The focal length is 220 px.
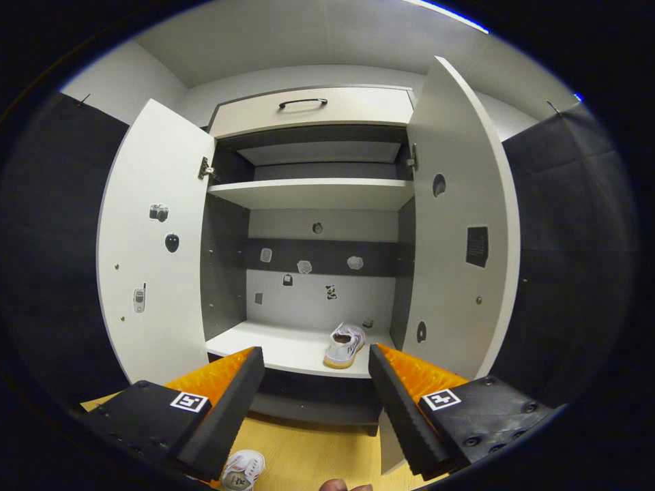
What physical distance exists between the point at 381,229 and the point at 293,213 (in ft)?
0.988

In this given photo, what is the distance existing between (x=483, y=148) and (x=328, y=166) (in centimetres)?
61.0

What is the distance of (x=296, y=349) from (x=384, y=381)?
1.565ft

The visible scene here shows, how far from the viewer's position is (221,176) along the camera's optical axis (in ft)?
1.673

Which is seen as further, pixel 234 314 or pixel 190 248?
pixel 234 314

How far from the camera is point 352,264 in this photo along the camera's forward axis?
2.295ft

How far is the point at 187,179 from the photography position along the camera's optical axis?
37.0 centimetres

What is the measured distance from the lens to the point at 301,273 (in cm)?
71.6

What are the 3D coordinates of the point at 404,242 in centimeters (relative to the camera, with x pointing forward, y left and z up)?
(57.1, -21.2, 1.0)

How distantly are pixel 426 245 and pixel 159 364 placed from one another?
21.98 inches

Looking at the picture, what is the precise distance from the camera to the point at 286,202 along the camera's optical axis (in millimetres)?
617

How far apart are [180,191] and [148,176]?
9.4cm

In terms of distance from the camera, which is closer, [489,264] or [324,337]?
[489,264]

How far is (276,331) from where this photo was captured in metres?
0.631

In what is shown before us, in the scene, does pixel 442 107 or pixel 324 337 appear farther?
pixel 324 337

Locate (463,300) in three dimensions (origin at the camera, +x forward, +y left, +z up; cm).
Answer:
(19.7, -14.9, -6.6)

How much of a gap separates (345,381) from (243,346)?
365 mm

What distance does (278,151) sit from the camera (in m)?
0.597

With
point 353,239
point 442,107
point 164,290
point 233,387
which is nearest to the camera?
point 233,387

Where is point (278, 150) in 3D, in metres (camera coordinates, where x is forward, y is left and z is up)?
(0.592, 0.143, 0.328)

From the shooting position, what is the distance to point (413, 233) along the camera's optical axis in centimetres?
47.4

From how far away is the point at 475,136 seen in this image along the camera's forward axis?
0.155m

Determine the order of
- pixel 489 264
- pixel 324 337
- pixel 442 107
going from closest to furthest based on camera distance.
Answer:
1. pixel 489 264
2. pixel 442 107
3. pixel 324 337
